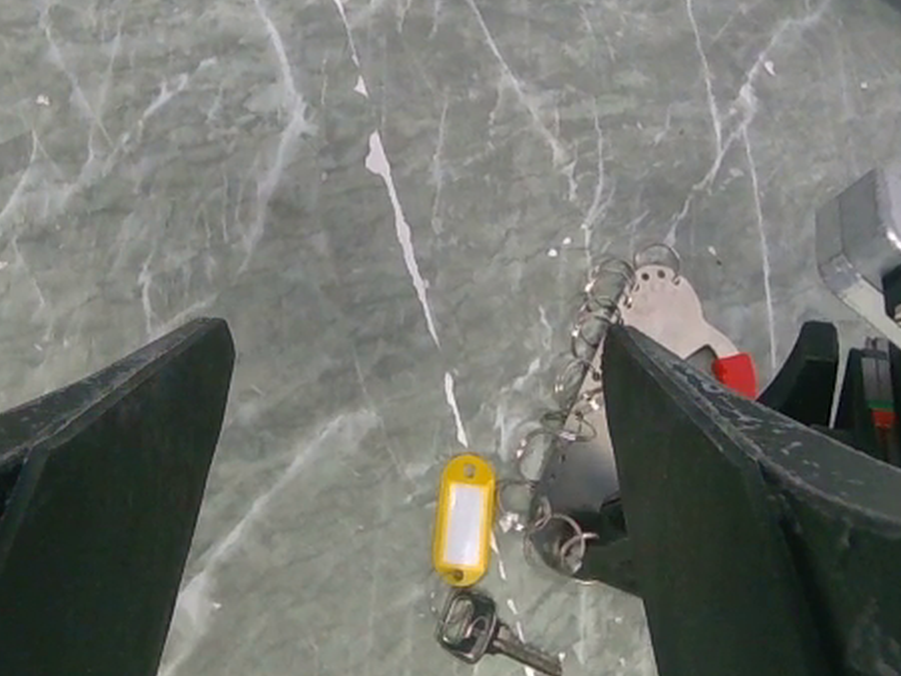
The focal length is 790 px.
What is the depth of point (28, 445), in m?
0.087
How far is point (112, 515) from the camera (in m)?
0.101
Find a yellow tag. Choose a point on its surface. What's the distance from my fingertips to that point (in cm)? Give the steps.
Where the fingertips would meet: at (452, 344), depth: about 14.9 cm
Yellow tag: at (468, 485), depth: about 30.9 cm
Ahead = object depth - fingertip depth = 30.9 - 14.9 = 16.0 cm
Right of the fingertips: about 0.8 cm
Down from the fingertips: about 7.6 cm
Straight-line distance = sqrt(ahead^2 + right^2 + down^2) = sqrt(16.0^2 + 0.8^2 + 7.6^2) = 17.7 cm
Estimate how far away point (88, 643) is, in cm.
9.5
